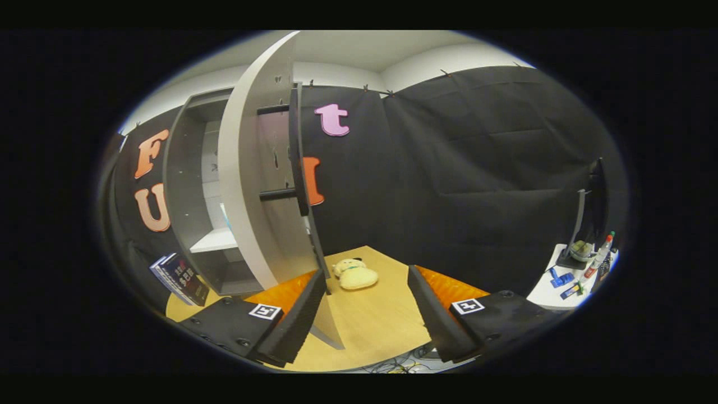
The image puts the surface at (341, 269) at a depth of 751 mm.
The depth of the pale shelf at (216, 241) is 420 mm.
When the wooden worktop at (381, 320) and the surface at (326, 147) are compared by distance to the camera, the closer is the wooden worktop at (381, 320).
